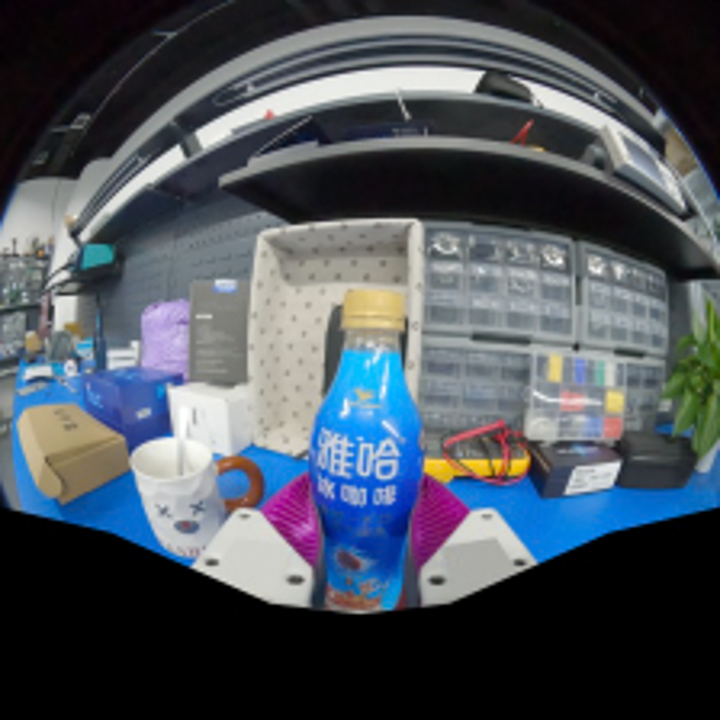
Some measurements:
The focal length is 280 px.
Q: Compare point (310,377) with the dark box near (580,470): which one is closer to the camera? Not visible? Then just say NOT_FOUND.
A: dark box near (580,470)
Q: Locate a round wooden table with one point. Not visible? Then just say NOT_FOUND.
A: NOT_FOUND
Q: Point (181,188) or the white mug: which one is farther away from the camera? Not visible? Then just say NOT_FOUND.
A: point (181,188)
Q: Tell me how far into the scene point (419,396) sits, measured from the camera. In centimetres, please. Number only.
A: 44.8
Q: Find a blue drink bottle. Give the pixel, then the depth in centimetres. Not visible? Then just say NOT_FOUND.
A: (364,451), 10.2 cm
